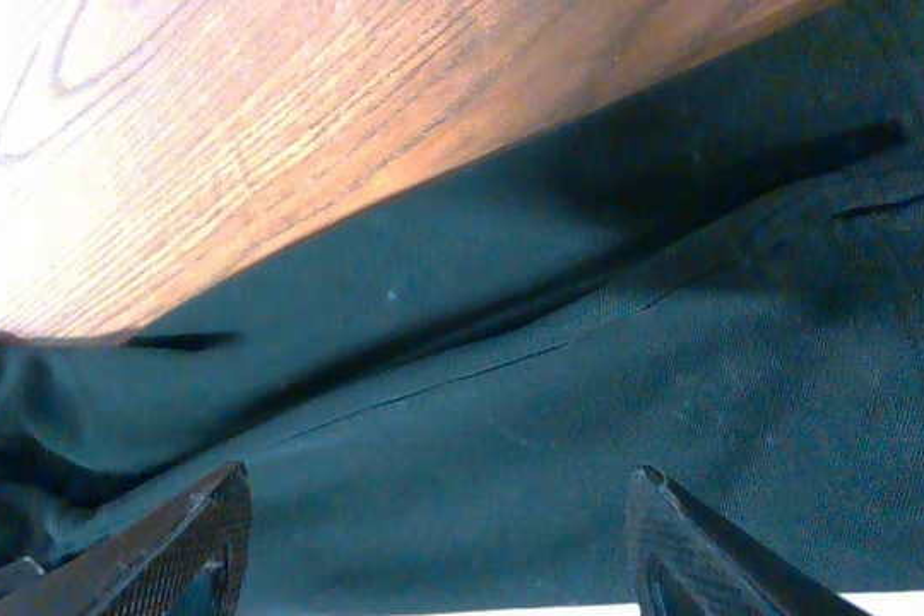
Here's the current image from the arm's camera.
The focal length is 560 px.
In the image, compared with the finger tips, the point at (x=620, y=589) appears lower.
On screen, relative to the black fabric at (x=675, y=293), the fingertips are lower.
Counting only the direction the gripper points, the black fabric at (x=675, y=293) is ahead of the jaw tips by 10.7 cm.
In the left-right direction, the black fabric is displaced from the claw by 8.2 cm right.
